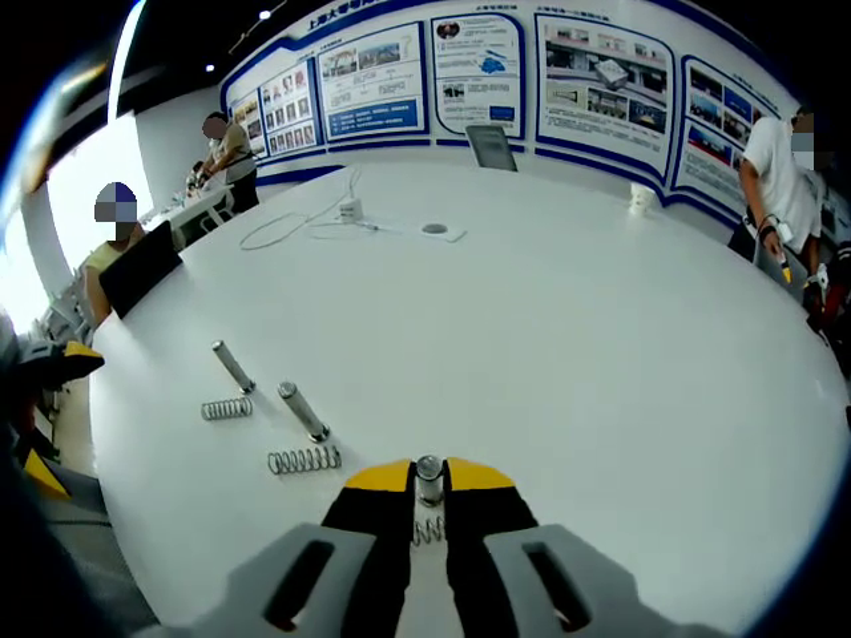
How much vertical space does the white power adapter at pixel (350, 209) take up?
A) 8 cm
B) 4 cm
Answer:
B)
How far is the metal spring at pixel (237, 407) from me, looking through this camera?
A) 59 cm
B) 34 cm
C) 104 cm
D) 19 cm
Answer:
D)
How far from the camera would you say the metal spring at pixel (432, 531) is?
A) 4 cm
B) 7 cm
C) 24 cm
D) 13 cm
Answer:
D)
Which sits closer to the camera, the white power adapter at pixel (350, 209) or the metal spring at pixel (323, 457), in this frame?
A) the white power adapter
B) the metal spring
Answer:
B)
